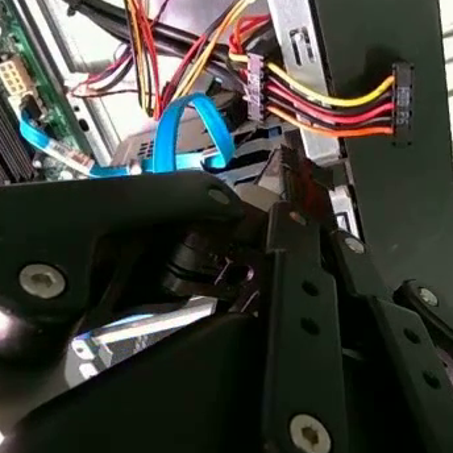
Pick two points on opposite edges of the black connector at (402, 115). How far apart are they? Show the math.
Physical size ≈ 2.4 cm
Opposite edges: (402, 62), (402, 144)
Size in pixels = 144 - 62 = 82 px
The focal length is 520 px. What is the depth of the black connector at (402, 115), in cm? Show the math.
Distance = focal length × physical size / size in pixels = 520 × 2.4 / 82 = 15.2 cm
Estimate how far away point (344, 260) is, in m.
0.122
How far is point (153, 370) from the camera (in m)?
0.072
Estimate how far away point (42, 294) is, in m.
0.070
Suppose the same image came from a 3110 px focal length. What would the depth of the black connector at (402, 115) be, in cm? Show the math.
Distance = focal length × physical size / size in pixels = 3110 × 2.4 / 82 = 91.0 cm
